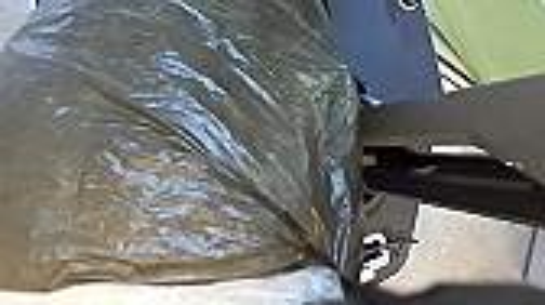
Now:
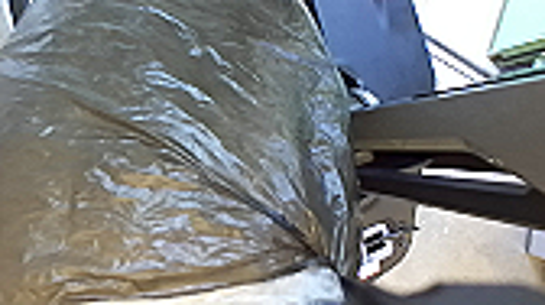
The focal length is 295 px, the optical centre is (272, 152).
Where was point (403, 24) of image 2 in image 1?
[416, 39]
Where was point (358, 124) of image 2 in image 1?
[366, 123]
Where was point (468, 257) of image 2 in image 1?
[464, 280]
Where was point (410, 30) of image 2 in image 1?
[421, 47]
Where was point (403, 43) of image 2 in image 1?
[414, 58]
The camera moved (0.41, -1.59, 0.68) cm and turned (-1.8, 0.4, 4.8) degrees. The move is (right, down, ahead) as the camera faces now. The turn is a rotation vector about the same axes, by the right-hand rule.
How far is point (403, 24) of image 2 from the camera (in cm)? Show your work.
Same point in image 1: (416, 39)
Lens distortion: small
Without the rotation = (416, 39) rotated by (1.8, -0.4, -4.8) degrees = (405, 17)
Shift in y = 17 - 24 = -7 px, too small to triangulate
Depth ≈ 57.0 cm
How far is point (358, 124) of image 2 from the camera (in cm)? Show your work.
Same point in image 1: (366, 123)
Lens distortion: small
Without the rotation = (366, 123) rotated by (1.8, -0.4, -4.8) degrees = (361, 106)
Shift in y = 106 - 124 = -18 px
Pixels from centre = 106 - 152 = -46 px
Depth = (focal length * move down - pixels from centre * move ahead) / shift = (295 * (-1.59) - (-46) * 0.68) / (-18) = (-469.05 - (-31.28)) / (-18) = -437.77 / (-18) = 24.3 cm
